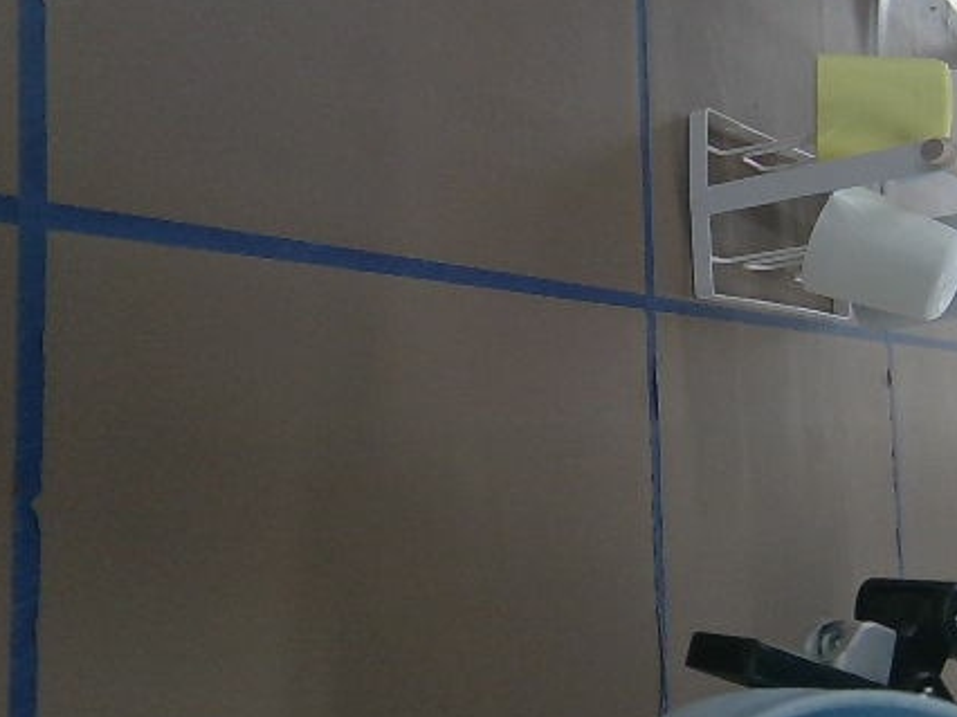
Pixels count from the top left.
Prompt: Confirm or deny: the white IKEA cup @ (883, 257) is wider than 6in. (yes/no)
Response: no

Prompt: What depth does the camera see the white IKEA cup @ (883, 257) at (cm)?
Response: 63.6cm

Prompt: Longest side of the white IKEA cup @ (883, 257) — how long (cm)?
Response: 9.2cm

